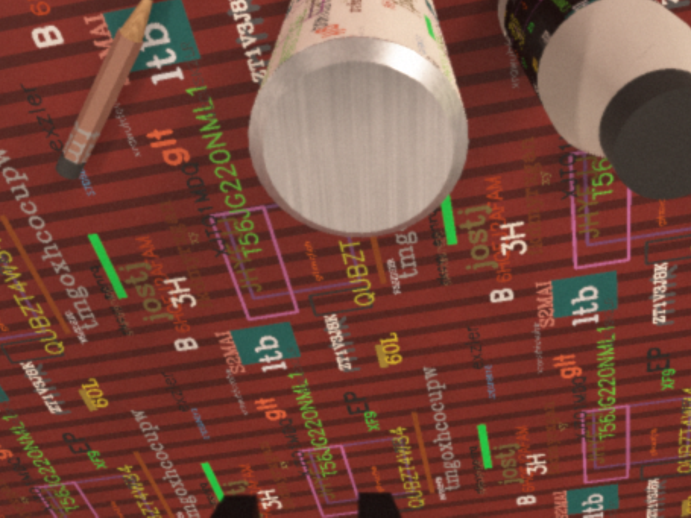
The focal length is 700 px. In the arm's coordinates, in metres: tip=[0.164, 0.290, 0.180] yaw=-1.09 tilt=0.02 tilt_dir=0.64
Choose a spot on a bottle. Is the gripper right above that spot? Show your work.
Bottle: pixel (617, 72)
Spot straight below the gripper: (334, 207)
Gap right in the picture ≈ 0.074 m
Gap up in the picture ≈ 0.025 m
Picture right, in the arm's axes = (cos(yaw), sin(yaw)) = (cos(-1.09), sin(-1.09)) = (0.462, -0.887)
Picture up, in the arm's axes = (-sin(yaw), cos(yaw)) = (0.887, 0.462)
Move = gap right × picture right + gap up × picture up = 0.074 × (0.462, -0.887) + 0.025 × (0.887, 0.462) = (0.056, -0.054) m
Goal = tip + move = (0.164, 0.290) + (0.056, -0.054) = (0.220, 0.236) m
Length of the move = √(0.056² + (-0.054)²) = 0.078 m
Lined up (within 0.02 m)? 0.078 ≥ 0.02, so no
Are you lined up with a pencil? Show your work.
Pencil: pixel (105, 90)
Spot straight below the gripper: (334, 207)
Gap right in the picture ≈ -0.100 m
Gap up in the picture ≈ -0.017 m (measured parallel to the ground, though from here the point appears above the landing spot)
Picture right, in the arm's axes = (cos(yaw), sin(yaw)) = (cos(-1.09), sin(-1.09)) = (0.462, -0.887)
Picture up, in the arm's axes = (-sin(yaw), cos(yaw)) = (0.887, 0.462)
Move = gap right × picture right + gap up × picture up = -0.100 × (0.462, -0.887) + (-0.017) × (0.887, 0.462) = (-0.061, 0.081) m
Goal = tip + move = (0.164, 0.290) + (-0.061, 0.081) = (0.103, 0.371) m
Length of the move = √((-0.061)² + 0.081²) = 0.101 m
Lined up (within 0.02 m)? 0.101 ≥ 0.02, so no
